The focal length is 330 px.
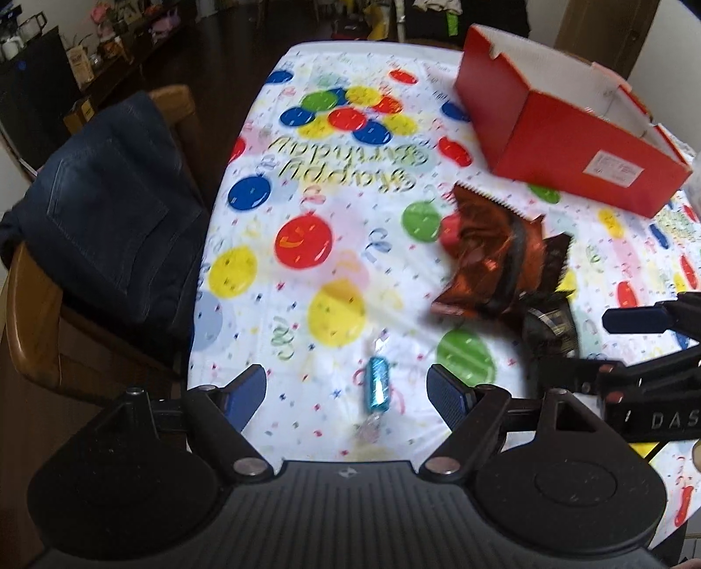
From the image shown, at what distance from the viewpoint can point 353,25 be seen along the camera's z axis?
6.863 ft

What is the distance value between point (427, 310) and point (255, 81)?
2.13m

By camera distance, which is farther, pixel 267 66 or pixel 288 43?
pixel 288 43

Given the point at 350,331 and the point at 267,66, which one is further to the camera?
the point at 267,66

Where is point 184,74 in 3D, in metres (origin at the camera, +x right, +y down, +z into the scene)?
(-1.228, -1.644, 1.852)

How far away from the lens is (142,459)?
5.4 cm

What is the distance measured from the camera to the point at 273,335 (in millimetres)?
209

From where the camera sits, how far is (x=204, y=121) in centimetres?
150.7

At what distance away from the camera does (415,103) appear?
352mm

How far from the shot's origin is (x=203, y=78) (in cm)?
179.1

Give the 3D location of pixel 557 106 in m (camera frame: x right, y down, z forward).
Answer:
(0.180, -0.158, 0.203)

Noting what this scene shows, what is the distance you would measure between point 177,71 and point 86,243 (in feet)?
8.45

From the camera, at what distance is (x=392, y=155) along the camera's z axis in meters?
0.30

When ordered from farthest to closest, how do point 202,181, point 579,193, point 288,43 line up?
point 288,43
point 202,181
point 579,193

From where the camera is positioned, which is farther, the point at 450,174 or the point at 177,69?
the point at 177,69

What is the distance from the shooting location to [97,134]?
0.28 metres

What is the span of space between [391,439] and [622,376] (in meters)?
0.13

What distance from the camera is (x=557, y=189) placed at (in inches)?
11.48

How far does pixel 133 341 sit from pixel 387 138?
1.347ft

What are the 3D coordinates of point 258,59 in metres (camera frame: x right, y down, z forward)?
(-0.656, -1.718, 1.918)

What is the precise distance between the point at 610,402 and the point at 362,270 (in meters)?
0.18

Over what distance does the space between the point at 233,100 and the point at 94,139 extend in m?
1.68

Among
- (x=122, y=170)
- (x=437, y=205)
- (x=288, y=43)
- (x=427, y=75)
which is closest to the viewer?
(x=437, y=205)
